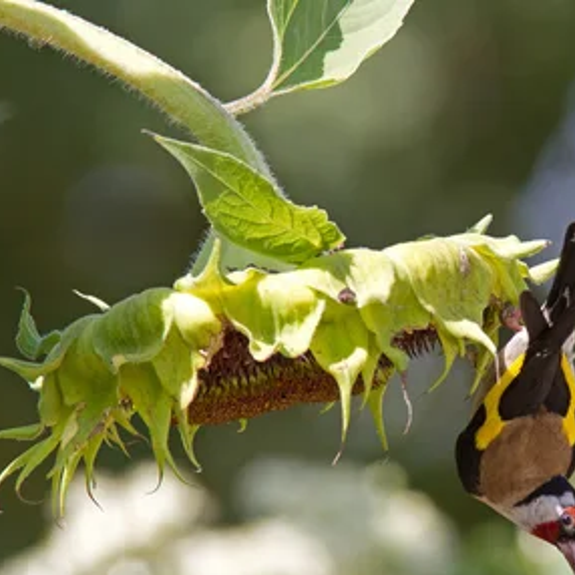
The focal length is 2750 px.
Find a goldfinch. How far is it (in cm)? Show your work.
Position in the image: (535, 413)
Edges: (523, 529), (571, 224)
Size in pixels = √((571 − 523)² + (529 − 224)²) = 309 px
Physical size ≈ 9.4 cm
Distance from the camera = focal length × physical size ÷ size in pixels = 2750 × 9.4 ÷ 309 = 83.7 cm
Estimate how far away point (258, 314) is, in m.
0.77
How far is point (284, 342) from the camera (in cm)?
76.8
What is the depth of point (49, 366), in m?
0.77
